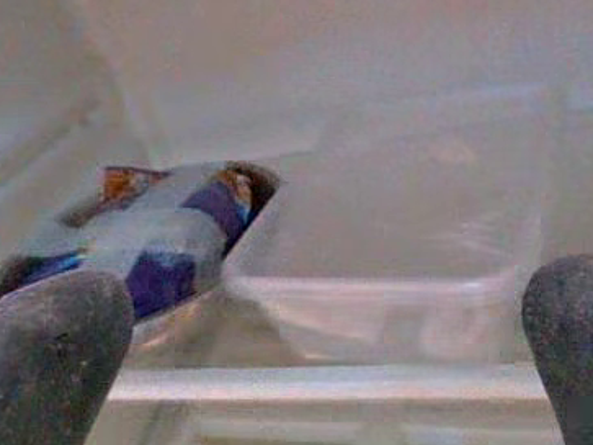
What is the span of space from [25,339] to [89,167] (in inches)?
15.19

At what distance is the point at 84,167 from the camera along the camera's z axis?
0.436m

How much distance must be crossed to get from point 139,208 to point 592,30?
0.275 meters

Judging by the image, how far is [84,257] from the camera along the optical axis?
0.332 metres

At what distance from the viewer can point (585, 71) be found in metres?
0.394

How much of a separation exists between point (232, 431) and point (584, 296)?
355 mm

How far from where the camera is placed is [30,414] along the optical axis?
2.74 inches

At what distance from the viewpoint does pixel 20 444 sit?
2.65 inches

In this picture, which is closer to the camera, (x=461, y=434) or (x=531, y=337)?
(x=531, y=337)

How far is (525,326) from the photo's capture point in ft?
0.332

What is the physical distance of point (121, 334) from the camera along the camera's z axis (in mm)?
94

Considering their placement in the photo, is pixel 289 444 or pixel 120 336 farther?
pixel 289 444

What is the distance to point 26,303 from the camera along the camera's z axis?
78 mm

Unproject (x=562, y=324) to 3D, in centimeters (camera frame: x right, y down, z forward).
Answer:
(3.6, 1.4, 9.0)

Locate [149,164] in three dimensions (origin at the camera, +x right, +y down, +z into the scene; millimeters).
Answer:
(-113, -44, 501)

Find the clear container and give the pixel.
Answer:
[394,241]
